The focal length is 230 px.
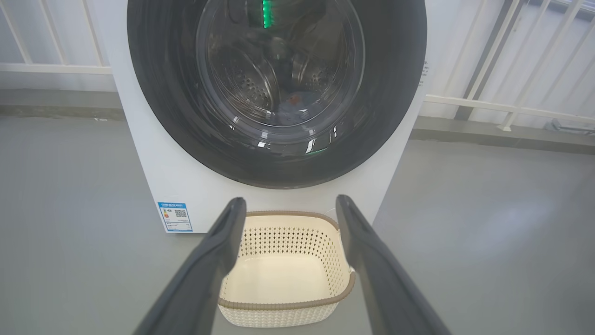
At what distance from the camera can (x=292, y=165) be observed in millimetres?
467

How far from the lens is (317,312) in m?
0.403

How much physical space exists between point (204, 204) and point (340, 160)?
34.6 centimetres

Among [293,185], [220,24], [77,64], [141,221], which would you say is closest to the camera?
[220,24]

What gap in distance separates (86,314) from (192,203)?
0.988ft

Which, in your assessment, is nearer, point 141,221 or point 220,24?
point 220,24

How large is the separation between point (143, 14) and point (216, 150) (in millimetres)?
235

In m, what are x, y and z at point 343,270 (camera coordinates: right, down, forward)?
(0.095, 0.225, 0.469)

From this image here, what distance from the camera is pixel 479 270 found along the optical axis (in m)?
0.602

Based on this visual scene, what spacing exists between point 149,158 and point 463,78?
159.6 centimetres

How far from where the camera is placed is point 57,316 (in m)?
0.425

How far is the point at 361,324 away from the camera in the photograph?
47.0cm

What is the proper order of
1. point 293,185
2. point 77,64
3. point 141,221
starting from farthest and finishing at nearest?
1. point 77,64
2. point 141,221
3. point 293,185

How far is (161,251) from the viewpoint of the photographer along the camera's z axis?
22.70 inches

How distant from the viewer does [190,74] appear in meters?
0.389

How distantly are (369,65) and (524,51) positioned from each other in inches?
55.67

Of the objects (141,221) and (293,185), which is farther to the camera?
(141,221)

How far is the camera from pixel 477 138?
1301mm

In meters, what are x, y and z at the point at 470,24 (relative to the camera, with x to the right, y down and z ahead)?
(0.903, -0.721, 1.137)

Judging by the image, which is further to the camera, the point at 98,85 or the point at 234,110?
the point at 98,85

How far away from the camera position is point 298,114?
1.557 feet

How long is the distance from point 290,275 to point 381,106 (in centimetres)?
44.7

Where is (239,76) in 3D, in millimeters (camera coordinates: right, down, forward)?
(-115, -169, 441)
